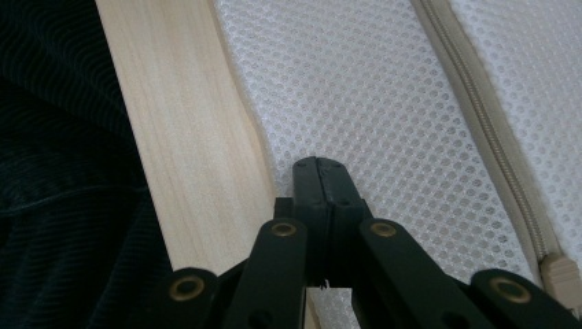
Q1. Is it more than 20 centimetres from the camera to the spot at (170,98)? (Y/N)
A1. N

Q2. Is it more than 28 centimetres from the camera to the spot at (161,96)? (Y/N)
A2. N

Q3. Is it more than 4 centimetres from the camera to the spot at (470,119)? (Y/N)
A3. Y

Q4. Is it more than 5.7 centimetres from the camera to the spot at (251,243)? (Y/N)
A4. Y

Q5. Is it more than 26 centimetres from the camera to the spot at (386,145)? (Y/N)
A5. N

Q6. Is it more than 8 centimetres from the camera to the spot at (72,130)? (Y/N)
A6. Y

